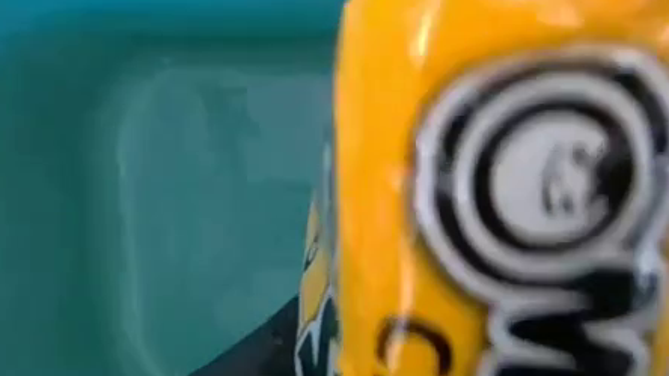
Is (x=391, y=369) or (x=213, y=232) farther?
(x=213, y=232)

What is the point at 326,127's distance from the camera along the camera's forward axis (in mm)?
145

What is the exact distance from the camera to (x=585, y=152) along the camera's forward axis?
1.83 inches

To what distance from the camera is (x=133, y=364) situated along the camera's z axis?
162 mm

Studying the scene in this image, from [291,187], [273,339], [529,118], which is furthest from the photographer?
[291,187]

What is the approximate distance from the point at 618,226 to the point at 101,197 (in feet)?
0.487

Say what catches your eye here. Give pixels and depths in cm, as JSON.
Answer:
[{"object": "teal tray", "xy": [112, 161], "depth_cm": 15.5}]

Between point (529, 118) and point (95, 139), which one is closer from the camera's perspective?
point (529, 118)

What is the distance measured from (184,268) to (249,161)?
1.58 inches

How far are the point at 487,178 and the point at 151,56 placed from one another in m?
0.127

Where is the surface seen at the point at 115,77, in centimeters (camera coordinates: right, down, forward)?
(-6.4, -3.2, 14.9)

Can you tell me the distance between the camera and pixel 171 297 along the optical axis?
0.518ft

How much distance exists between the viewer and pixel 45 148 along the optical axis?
146 millimetres

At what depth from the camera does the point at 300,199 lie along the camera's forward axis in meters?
0.147

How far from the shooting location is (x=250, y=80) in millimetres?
147

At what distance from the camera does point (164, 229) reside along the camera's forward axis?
6.13 inches

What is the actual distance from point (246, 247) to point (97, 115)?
2.34 inches

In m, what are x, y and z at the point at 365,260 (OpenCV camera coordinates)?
(0.003, 0.008, 0.051)
